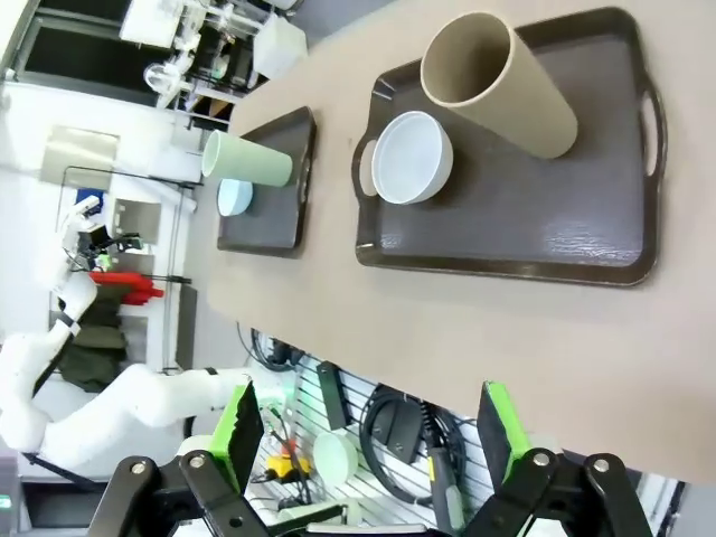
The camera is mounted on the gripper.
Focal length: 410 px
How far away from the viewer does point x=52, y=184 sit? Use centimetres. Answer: about 298.3 centimetres
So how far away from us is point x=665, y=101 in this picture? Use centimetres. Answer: about 28.0 centimetres
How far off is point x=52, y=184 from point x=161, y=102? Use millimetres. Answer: about 1381 millimetres
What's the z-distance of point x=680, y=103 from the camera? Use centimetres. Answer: about 26.8 centimetres
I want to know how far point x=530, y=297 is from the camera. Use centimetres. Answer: about 39.0 centimetres
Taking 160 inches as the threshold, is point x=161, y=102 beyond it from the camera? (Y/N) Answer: N
